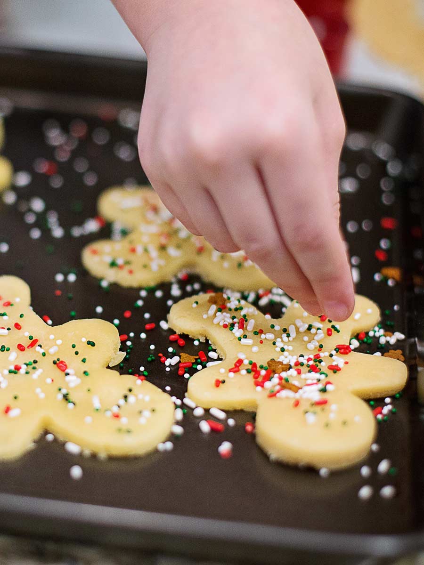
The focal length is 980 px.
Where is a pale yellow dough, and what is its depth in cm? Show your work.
Location: (305, 407)
Opposite edges: (170, 318), (373, 418)
Span in pixels = sqrt((373 - 170)^2 + (418 - 318)^2) = 226 px
Real span ≈ 7.7 cm
Depth = focal length * real span / span in pixels = 980 * 7.7 / 226 = 33.4 cm
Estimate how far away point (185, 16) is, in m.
0.32
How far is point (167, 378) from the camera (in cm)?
34.1
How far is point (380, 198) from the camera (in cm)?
44.4
